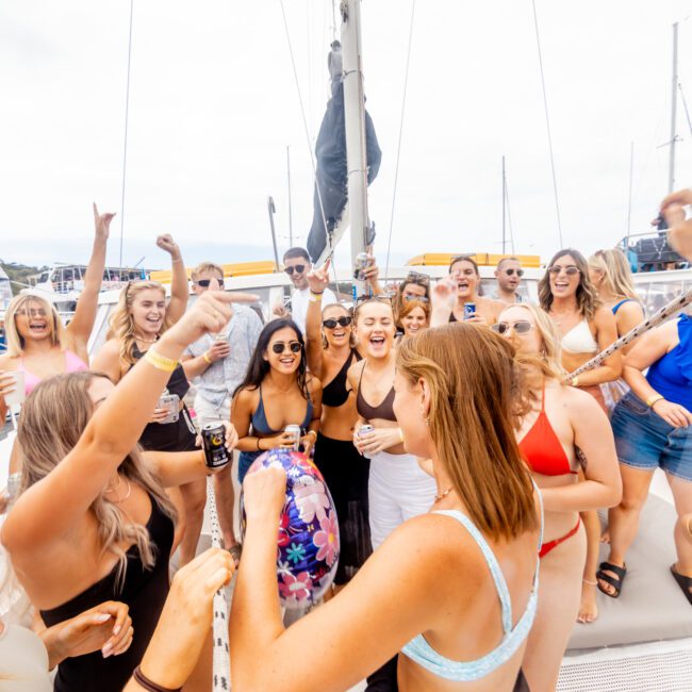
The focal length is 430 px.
Range to the black sail cover @ (335, 160)? I need it in metres.
3.57 metres

Estimate the distance from the camera to the surface at (644, 349). I need it in metres.
1.79 metres

the sunglasses on head @ (515, 327) further than 3.1 metres from cam
Answer yes or no.
no

depth check: the black drink can @ (215, 445) vs the man wearing sunglasses @ (220, 379), which is farther
the man wearing sunglasses

The surface at (498, 472) or the surface at (591, 303): which one is farther away from the camera?
the surface at (591, 303)

How far off is the surface at (525, 313) from whoever took this picture? I need it in metres.
1.57 metres

